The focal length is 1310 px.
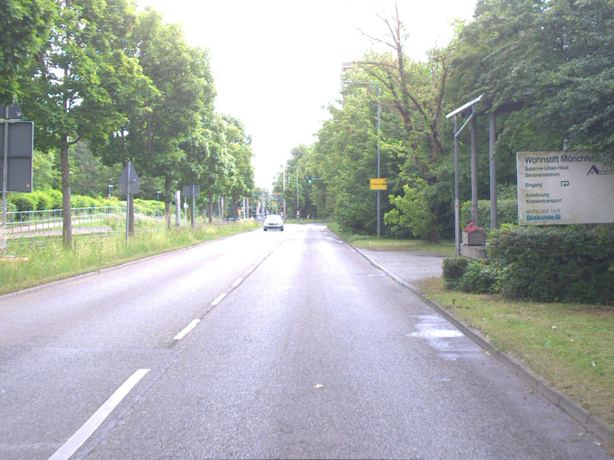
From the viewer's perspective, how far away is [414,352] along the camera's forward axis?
1472 cm

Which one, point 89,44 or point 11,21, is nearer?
point 11,21

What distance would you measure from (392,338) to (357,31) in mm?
40163

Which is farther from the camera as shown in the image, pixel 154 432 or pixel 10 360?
pixel 10 360

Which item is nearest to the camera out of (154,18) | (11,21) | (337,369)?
(337,369)

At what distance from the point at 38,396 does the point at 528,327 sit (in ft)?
23.3

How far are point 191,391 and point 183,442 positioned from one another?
2.48 m

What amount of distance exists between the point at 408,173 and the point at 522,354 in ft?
177

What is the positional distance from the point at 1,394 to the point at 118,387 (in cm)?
106

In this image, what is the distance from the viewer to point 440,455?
857 centimetres

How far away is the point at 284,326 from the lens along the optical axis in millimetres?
17909

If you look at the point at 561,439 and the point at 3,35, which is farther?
the point at 3,35

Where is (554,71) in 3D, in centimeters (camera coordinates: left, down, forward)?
(-402, -255, 2135)

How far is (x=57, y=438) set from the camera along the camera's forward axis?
29.7 ft

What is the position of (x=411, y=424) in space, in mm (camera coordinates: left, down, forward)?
(-769, 1430, 9714)

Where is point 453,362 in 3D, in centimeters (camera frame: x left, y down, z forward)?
(-152, 137, 1367)

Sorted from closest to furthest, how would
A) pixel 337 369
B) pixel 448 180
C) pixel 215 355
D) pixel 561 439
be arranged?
1. pixel 561 439
2. pixel 337 369
3. pixel 215 355
4. pixel 448 180

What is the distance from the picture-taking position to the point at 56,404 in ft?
34.7

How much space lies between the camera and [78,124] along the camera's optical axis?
36736 mm

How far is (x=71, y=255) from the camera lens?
110ft

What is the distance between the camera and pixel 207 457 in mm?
8493

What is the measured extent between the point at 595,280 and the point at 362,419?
13.2 metres

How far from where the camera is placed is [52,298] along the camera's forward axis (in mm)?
23085
